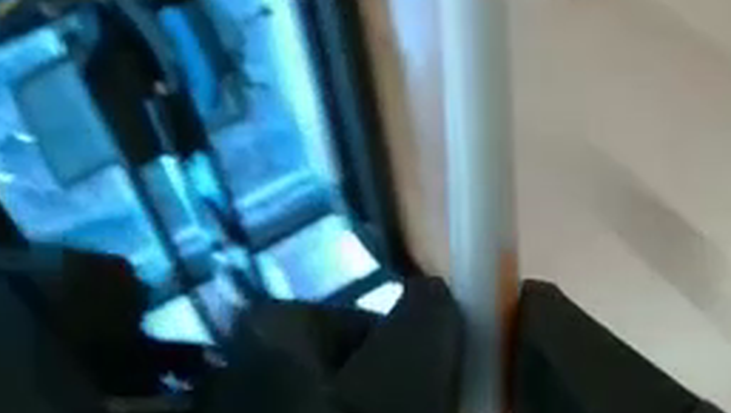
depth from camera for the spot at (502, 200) 4.1 in
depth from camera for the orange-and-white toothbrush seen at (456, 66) 4.1 in
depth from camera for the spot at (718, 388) 16.4 in
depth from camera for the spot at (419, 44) 20.7 in
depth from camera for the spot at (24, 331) 6.3 in
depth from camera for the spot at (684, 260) 15.3 in
